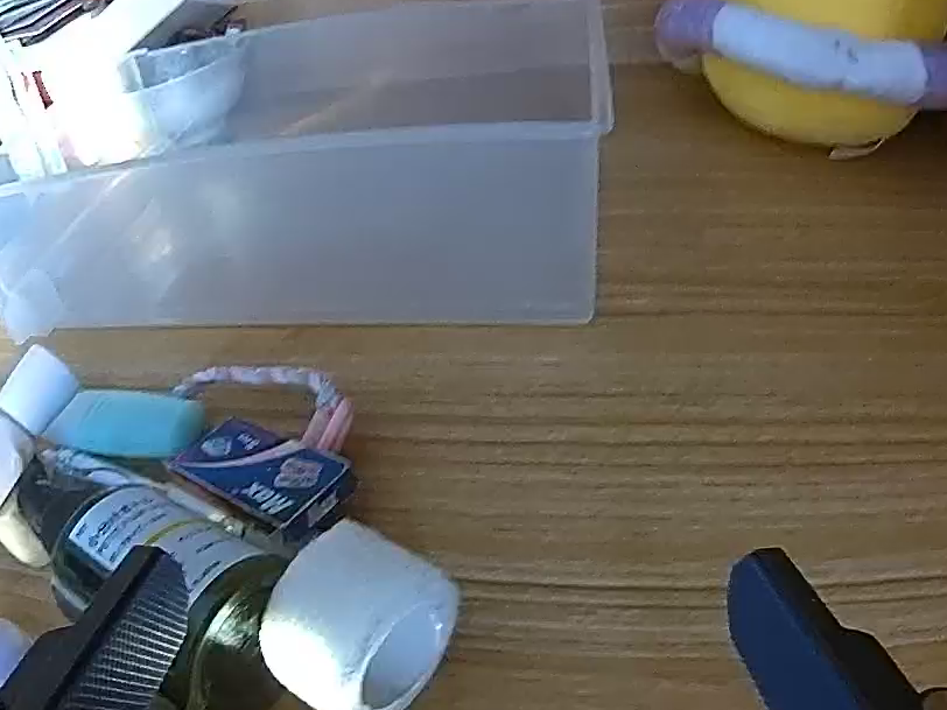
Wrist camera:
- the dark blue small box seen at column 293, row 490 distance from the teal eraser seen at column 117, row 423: 7.2 cm
